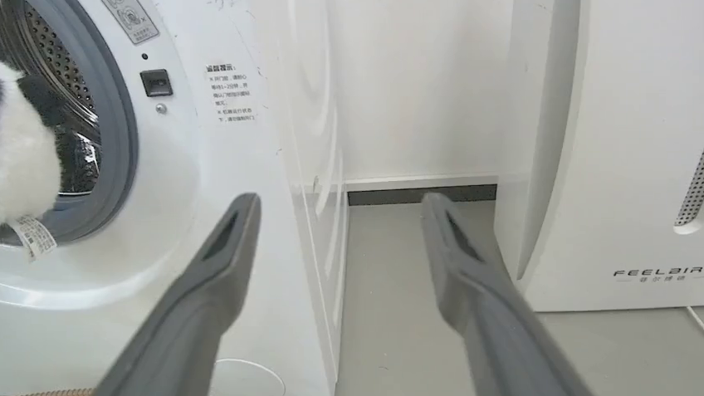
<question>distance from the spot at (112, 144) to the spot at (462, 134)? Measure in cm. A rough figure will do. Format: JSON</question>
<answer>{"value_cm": 69}</answer>
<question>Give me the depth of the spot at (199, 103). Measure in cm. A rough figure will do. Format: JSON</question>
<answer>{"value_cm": 32}</answer>
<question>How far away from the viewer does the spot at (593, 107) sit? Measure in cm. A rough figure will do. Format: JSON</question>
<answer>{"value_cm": 46}</answer>
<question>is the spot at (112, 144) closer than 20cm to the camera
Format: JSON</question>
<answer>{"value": false}</answer>
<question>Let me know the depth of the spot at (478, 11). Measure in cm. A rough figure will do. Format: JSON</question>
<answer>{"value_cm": 74}</answer>
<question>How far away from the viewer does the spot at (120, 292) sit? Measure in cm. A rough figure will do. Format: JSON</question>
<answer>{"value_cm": 45}</answer>
